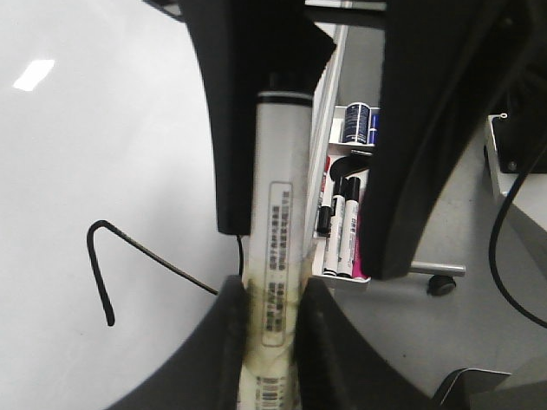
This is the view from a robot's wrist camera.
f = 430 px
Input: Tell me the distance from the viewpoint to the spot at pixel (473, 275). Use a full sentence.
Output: The z-distance from the camera to the spot at pixel (473, 275) is 42.2 inches.
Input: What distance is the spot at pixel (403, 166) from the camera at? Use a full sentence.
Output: From the viewpoint of this photo, the spot at pixel (403, 166) is 3.1 inches away.
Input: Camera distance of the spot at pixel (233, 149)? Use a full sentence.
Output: In this image, the depth of the spot at pixel (233, 149) is roughly 3.9 inches.
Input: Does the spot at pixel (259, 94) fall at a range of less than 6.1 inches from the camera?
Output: yes
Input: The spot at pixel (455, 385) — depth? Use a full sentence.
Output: Seen from the camera, the spot at pixel (455, 385) lies at a depth of 34.1 inches.
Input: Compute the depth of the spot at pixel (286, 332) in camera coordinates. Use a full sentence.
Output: From the viewpoint of this photo, the spot at pixel (286, 332) is 4.0 inches away.
